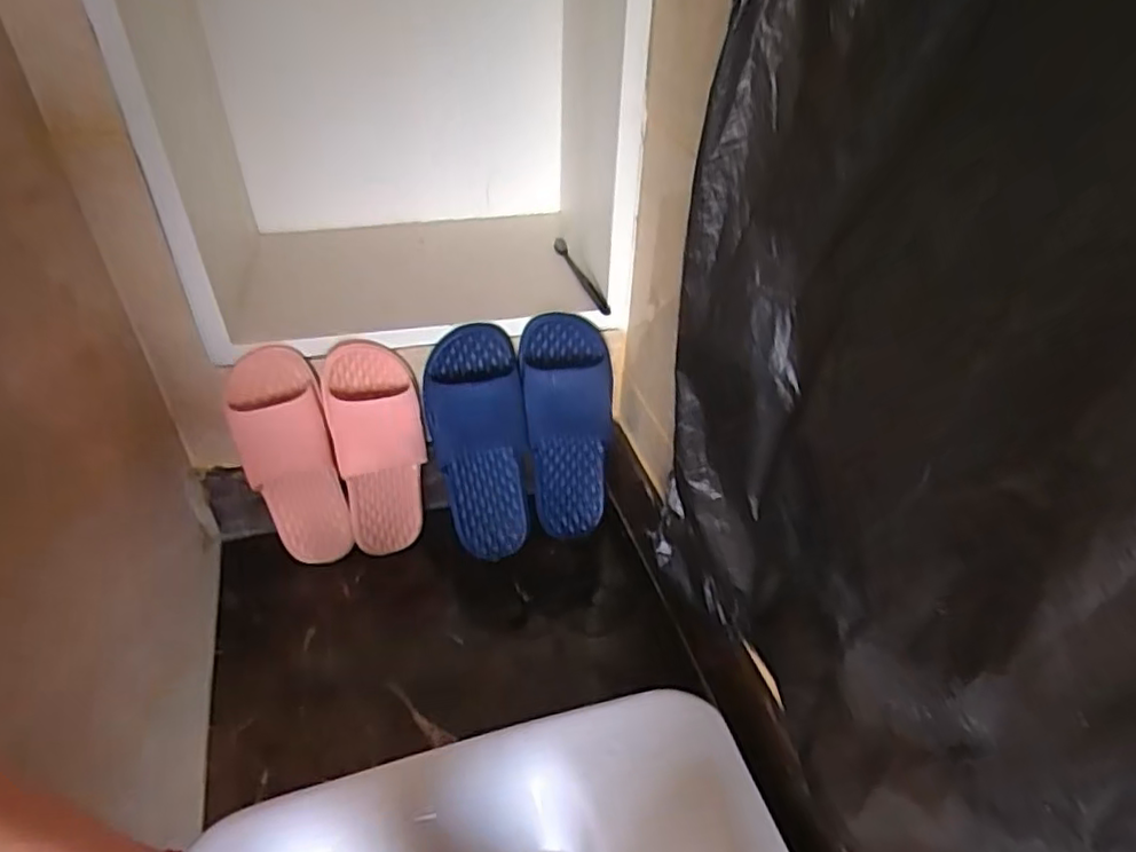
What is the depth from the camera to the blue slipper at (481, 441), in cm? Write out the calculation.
Edges: (464, 325), (492, 561)
Physical size parallel to the image plane ≈ 28.1 cm
Apparent size = √((492 - 464)² + (561 - 325)²) = 238 px
Focal length ≈ 720 px
Distance = focal length · physical size / apparent size = 720 · 28.1 / 238 = 85.0 cm
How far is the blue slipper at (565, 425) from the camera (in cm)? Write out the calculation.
Edges: (558, 312), (585, 534)
Physical size parallel to the image plane ≈ 26.6 cm
Apparent size = √((585 - 558)² + (534 - 312)²) = 224 px
Distance = focal length · physical size / apparent size = 720 · 26.6 / 224 = 85.5 cm
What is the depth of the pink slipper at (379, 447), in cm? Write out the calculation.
Edges: (357, 339), (399, 551)
Physical size parallel to the image plane ≈ 25.1 cm
Apparent size = √((399 - 357)² + (551 - 339)²) = 216 px
Distance = focal length · physical size / apparent size = 720 · 25.1 / 216 = 83.7 cm
